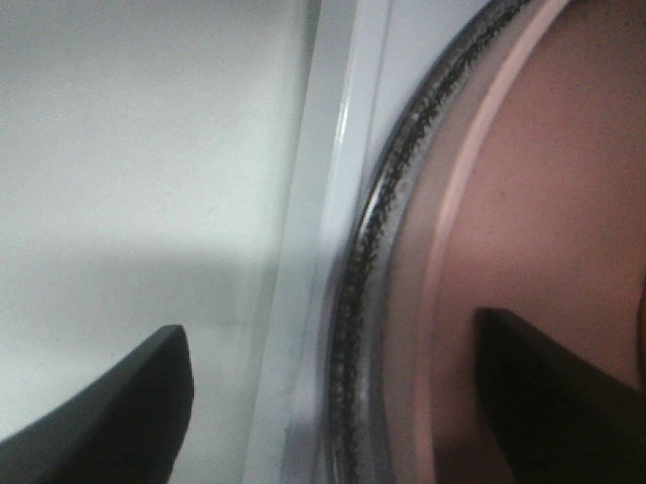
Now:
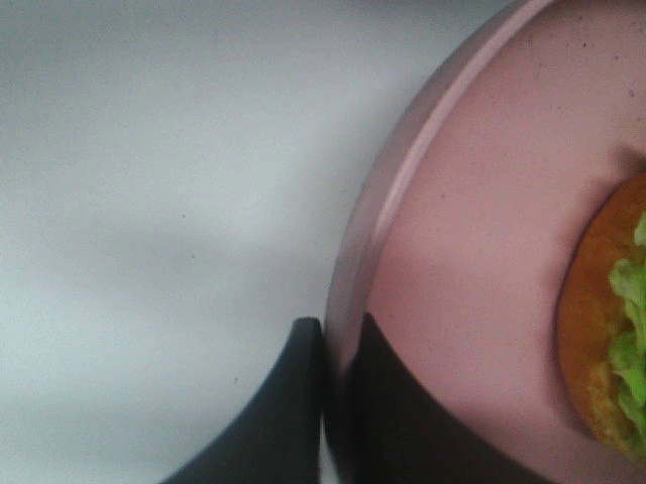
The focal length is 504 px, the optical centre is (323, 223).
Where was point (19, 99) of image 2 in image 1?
out of view
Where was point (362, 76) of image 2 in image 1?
[73, 196]
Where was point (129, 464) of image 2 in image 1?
out of view
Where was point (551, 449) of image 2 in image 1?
out of view
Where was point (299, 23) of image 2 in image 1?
out of view
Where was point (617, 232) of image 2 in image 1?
out of view
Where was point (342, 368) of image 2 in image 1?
on the gripper
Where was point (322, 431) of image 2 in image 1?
on the gripper
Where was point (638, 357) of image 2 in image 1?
out of view
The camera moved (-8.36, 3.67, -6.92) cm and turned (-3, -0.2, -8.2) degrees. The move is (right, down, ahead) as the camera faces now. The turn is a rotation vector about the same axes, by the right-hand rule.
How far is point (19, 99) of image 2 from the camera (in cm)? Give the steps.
Match in image 1: out of view, so can't triangulate
Depth ~ 17.1 cm
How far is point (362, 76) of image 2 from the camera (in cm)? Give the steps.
Match in image 1: (73, 196)
Lens distortion: small
With the camera's turn undone = (73, 196) rotated by (3, 0.2, 8.2) degrees = (82, 134)
Disparity in x = 82 - 362 = -280 px
Pixels from centre = 82 - 323 = -241 px
Depth = (focal length * move right - pixels from centre * move ahead) / disparity = (504 * (-8.36) - (-241) * (-6.92)) / (-280) = (-4213.44 - 1667.72) / (-280) = -5881.16 / (-280) = 21.0 cm
